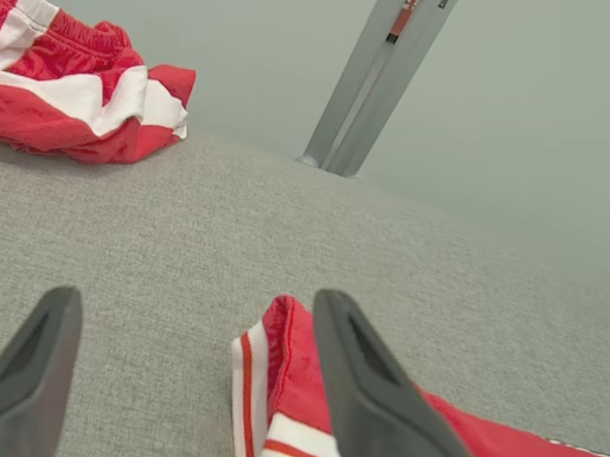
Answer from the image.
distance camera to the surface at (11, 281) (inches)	9
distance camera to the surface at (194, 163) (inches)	16
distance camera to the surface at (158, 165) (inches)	15
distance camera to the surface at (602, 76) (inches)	31
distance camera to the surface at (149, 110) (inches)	15
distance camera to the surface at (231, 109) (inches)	30
